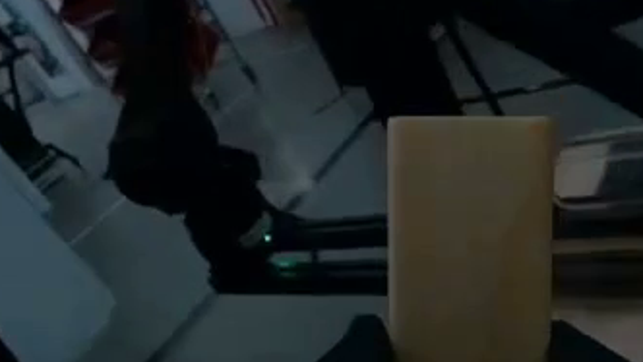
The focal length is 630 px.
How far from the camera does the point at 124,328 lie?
246.5cm

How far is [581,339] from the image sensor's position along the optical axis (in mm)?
90

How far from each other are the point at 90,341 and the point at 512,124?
2.69 meters

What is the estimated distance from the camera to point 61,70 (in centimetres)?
443.0

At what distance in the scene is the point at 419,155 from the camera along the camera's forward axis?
0.09 m

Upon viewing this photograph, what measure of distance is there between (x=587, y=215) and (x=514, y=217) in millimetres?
321

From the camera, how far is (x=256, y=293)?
0.53 m

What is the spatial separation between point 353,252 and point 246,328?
1622mm

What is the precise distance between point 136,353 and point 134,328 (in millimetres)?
190

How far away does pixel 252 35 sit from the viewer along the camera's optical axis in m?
4.70

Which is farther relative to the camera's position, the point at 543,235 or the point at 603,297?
the point at 603,297

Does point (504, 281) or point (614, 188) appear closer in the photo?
point (504, 281)

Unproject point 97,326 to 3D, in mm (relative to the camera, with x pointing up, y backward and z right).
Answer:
(-580, -2579, -876)

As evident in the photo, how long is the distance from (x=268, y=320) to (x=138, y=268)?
1065mm

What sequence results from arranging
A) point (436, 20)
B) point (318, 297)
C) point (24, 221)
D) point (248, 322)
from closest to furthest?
point (436, 20) → point (318, 297) → point (248, 322) → point (24, 221)

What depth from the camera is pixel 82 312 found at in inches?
100.16

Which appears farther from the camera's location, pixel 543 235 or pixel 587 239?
pixel 587 239

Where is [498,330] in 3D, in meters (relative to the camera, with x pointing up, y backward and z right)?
(-0.022, -0.089, 0.026)

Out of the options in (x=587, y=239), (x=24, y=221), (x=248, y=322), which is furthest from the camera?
(x=24, y=221)

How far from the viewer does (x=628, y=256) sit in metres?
0.34

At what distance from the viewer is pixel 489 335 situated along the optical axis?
89mm

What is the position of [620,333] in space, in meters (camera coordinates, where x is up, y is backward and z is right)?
(-0.081, -0.314, 0.160)
